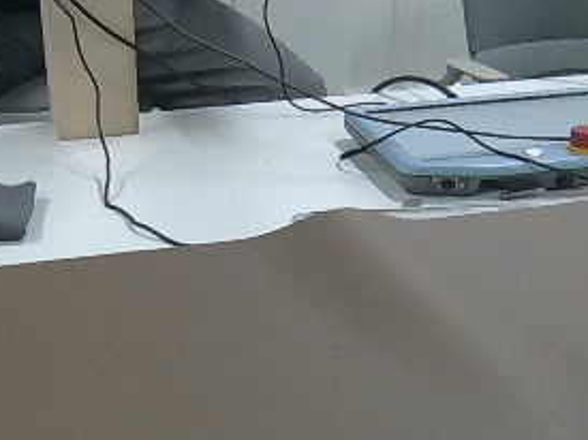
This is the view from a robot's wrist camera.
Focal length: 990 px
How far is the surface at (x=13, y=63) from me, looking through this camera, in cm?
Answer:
~135.6 cm
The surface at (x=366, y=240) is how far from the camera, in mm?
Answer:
~538 mm
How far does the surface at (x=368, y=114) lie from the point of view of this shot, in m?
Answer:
~1.086 m
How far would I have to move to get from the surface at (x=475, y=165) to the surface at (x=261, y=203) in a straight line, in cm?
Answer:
~19.5 cm
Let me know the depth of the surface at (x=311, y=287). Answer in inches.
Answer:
~19.5 in
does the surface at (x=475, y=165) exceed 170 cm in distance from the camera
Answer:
nope
